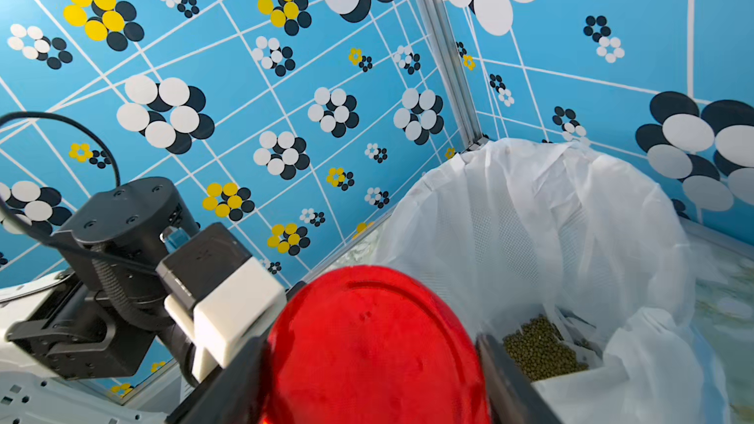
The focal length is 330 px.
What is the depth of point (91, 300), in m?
0.221
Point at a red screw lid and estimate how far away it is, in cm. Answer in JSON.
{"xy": [375, 369], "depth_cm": 7.6}
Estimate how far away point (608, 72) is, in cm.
47.7
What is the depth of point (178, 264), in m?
0.133
